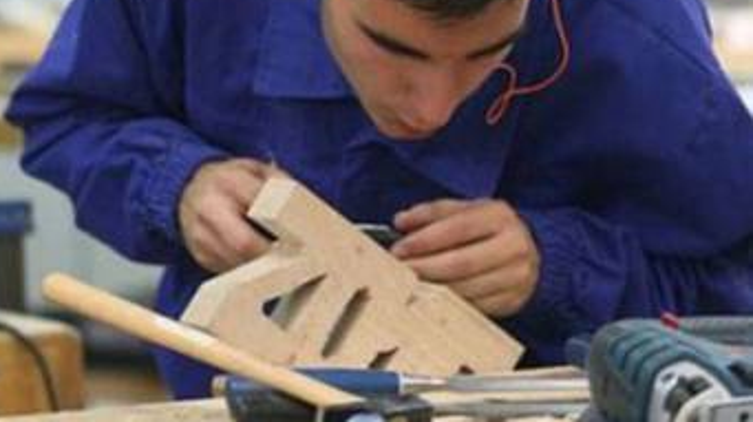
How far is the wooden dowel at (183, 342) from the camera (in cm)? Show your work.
Opposite edges: (41, 282), (341, 406)
Actual size across the line of sight ≈ 24.1 cm
Size in pixels = √((341 − 41)² + (406 − 282)²) = 325 px
Focal length ≈ 4250 px
Distance from the camera = focal length × actual size / size in pixels = 4250 × 24.1 / 325 = 315.2 cm
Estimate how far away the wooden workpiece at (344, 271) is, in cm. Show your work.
Opposite edges: (251, 202), (514, 368)
Actual size across the line of sight ≈ 23.9 cm
Size in pixels = √((514 − 251)² + (368 − 202)²) = 311 px
Distance from the camera = focal length × actual size / size in pixels = 4250 × 23.9 / 311 = 326.6 cm
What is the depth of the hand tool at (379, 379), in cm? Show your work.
Opposite edges: (216, 379), (589, 383)
Actual size across the line of sight ≈ 27.8 cm
Size in pixels = √((589 − 216)² + (383 − 379)²) = 373 px
Distance from the camera = focal length × actual size / size in pixels = 4250 × 27.8 / 373 = 316.8 cm
